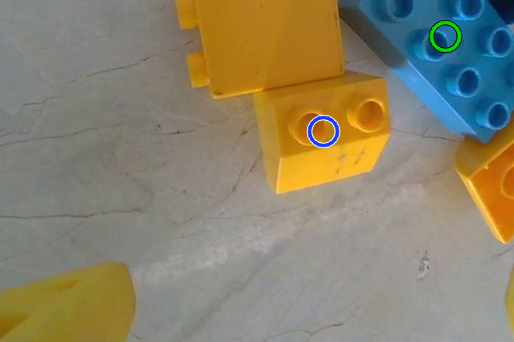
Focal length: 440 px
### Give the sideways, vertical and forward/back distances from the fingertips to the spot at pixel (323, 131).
Roughly 0.001 metres right, 0.023 metres up and 0.028 metres forward.

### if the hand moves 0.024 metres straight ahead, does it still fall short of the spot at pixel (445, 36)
Yes

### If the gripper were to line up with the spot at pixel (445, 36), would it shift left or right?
The answer is right.

